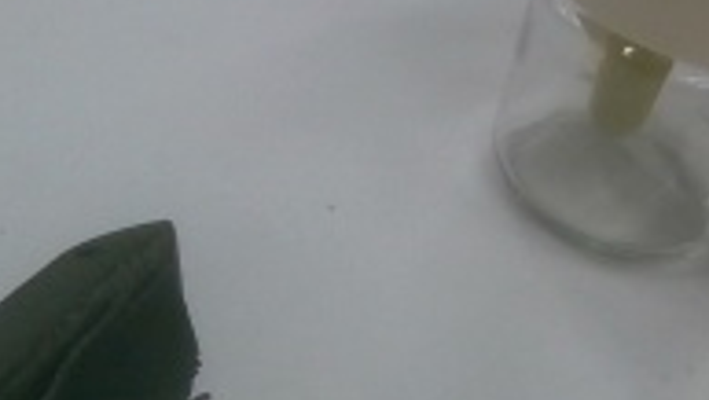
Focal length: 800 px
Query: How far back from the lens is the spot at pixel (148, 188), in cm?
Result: Approx. 22.8 cm.
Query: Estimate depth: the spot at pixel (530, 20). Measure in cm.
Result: Approx. 21.7 cm.
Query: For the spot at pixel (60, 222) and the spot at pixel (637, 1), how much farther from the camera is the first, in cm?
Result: Approx. 3.5 cm.
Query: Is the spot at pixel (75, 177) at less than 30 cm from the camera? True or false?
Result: True.
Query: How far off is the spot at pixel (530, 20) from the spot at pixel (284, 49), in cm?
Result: Approx. 10.4 cm.
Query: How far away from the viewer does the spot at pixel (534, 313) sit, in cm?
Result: Approx. 20.9 cm.
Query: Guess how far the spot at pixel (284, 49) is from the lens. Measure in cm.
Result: Approx. 29.0 cm.
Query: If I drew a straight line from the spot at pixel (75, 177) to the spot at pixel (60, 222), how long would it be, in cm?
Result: Approx. 1.7 cm.
